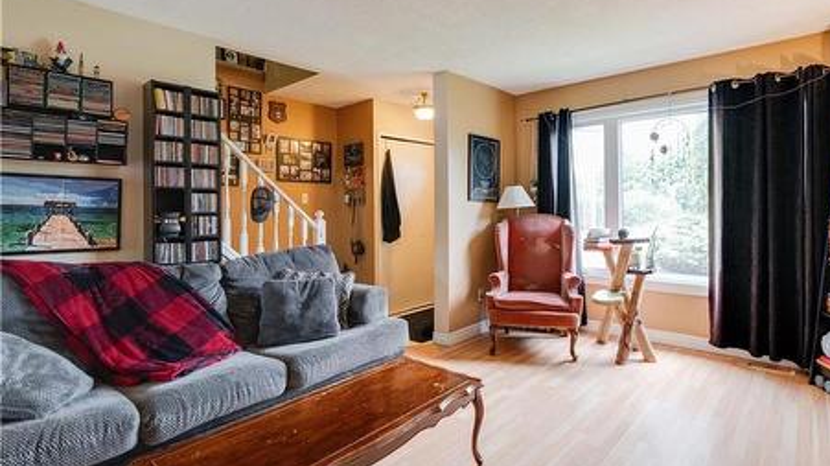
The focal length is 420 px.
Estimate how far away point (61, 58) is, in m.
2.25
